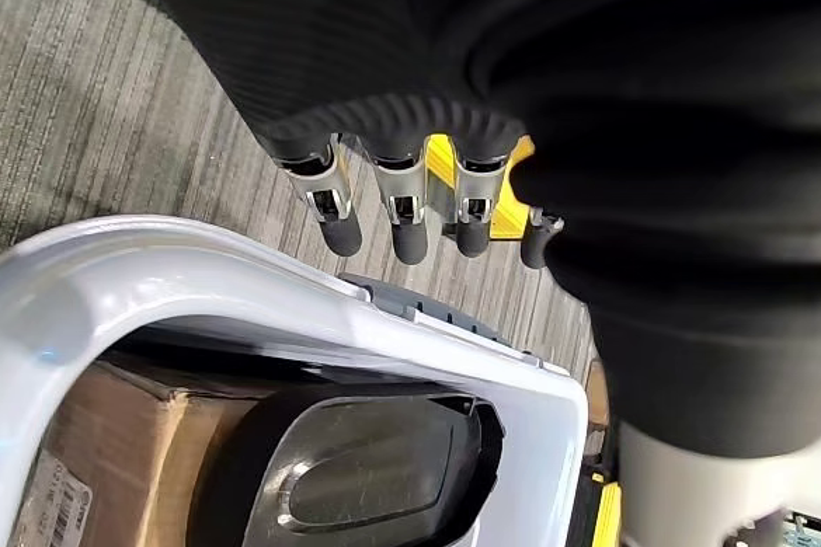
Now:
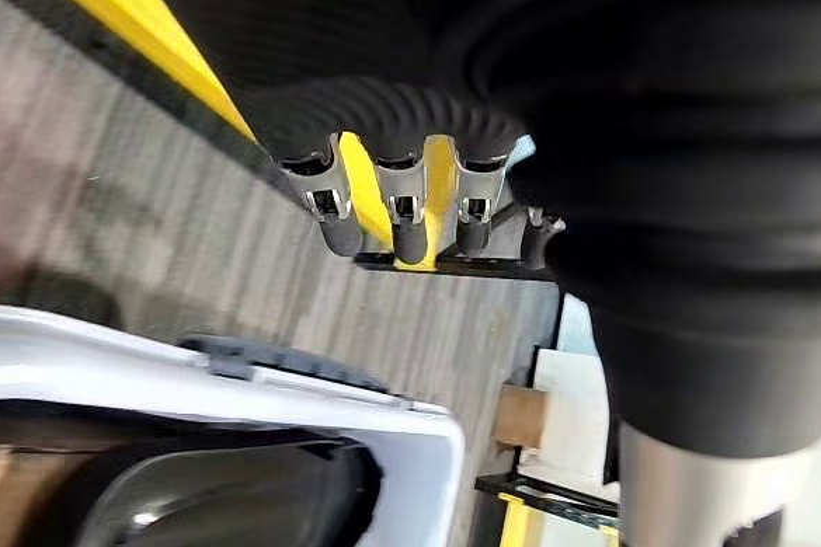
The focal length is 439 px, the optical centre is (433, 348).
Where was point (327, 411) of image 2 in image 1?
[474, 358]
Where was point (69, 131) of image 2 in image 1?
[188, 112]
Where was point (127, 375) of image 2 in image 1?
[311, 302]
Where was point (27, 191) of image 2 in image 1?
[157, 172]
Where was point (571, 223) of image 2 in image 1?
on the gripper
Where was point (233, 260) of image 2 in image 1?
hidden
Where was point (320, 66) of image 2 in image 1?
on the gripper
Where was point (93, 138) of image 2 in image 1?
[209, 117]
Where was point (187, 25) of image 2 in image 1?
on the gripper
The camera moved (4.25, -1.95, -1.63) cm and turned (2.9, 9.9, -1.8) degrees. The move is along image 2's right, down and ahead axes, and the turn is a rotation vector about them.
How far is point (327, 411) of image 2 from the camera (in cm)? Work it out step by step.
In image 1: (474, 358)
Lens distortion: small
With the camera's turn undone = (474, 358) rotated by (-2.9, -9.9, 1.8) degrees = (397, 380)
Parallax in x = 397 - 327 = 70 px
Pixels from centre = 397 - 433 = -36 px
Depth = (focal length × move right - pixels from centre × move ahead) / parallax = (439 × 4.25 - (-36) × (-1.63)) / 70 = (1865.75 - 58.68) / 70 = 1807.07 / 70 = 25.8 cm
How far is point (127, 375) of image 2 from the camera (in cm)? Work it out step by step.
In image 1: (311, 302)
Lens distortion: small
With the camera's turn undone = (311, 302) rotated by (-2.9, -9.9, 1.8) degrees = (226, 317)
Parallax in x = 226 - 127 = 99 px
Pixels from centre = 226 - 433 = -207 px
Depth = (focal length × move right - pixels from centre × move ahead) / parallax = (439 × 4.25 - (-207) × (-1.63)) / 99 = (1865.75 - 337.41) / 99 = 1528.34 / 99 = 15.4 cm
